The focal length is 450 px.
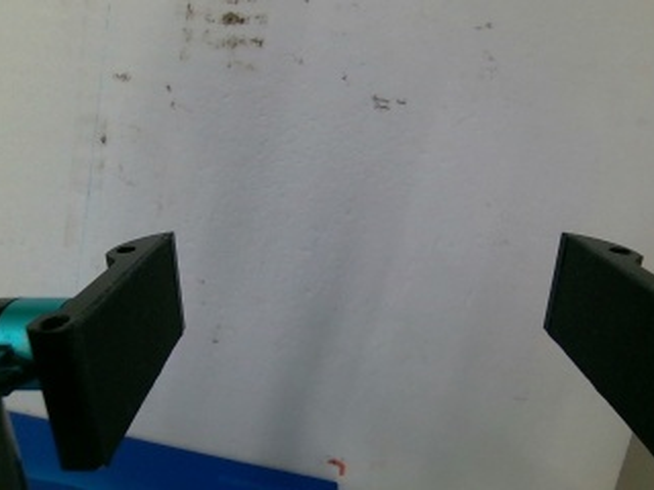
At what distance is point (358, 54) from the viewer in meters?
0.21

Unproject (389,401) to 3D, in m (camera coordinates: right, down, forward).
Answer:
(0.032, 0.080, 0.227)

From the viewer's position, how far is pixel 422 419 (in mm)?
228

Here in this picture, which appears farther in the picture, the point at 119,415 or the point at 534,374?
the point at 534,374

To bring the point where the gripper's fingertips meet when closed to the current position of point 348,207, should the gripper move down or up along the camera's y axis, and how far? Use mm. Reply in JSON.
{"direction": "up", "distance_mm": 26}

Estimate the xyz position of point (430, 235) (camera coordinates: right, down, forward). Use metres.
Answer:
(0.050, -0.004, 0.217)

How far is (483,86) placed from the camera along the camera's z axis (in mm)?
208

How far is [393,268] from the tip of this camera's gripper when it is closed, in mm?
109

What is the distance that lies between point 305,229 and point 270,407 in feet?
0.31

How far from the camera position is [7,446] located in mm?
50

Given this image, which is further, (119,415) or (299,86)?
(299,86)

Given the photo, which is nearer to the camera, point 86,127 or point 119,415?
point 119,415

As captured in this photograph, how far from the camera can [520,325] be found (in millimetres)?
221

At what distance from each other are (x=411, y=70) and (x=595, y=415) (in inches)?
7.70

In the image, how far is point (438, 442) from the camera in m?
0.23

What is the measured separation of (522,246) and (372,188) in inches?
3.07

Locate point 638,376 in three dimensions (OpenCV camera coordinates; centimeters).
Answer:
(5.5, 2.3, 7.8)

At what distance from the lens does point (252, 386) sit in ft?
0.75

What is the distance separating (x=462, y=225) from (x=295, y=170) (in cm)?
8.6

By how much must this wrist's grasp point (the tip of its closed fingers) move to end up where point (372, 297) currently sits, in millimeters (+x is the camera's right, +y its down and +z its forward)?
(14, 18, 108)

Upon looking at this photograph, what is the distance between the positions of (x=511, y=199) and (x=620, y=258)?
0.13m

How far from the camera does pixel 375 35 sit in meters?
0.21

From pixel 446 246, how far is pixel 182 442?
0.17 meters

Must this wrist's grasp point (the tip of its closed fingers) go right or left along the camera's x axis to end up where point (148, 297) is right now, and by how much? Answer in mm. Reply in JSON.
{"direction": "left", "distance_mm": 45}

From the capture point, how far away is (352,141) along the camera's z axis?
8.40 inches
